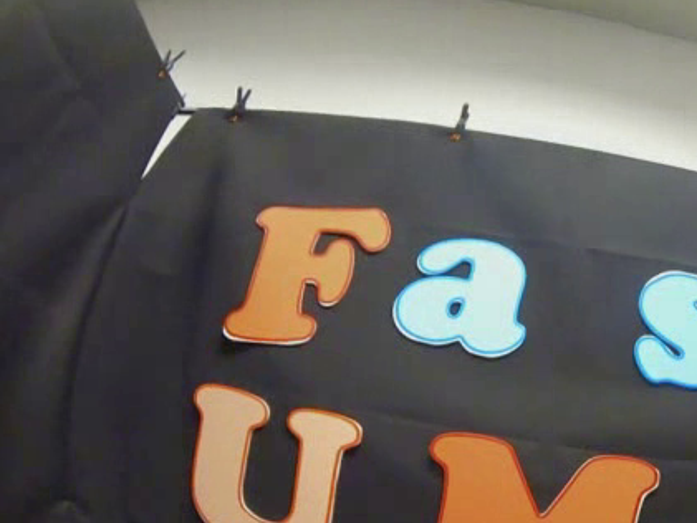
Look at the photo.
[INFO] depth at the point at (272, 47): 116.1 inches
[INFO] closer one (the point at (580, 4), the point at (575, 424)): the point at (575, 424)
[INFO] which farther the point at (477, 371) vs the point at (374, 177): the point at (374, 177)
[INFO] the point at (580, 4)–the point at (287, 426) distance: 113.1 inches
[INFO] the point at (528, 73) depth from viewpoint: 96.0 inches
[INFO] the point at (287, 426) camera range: 33.1 inches
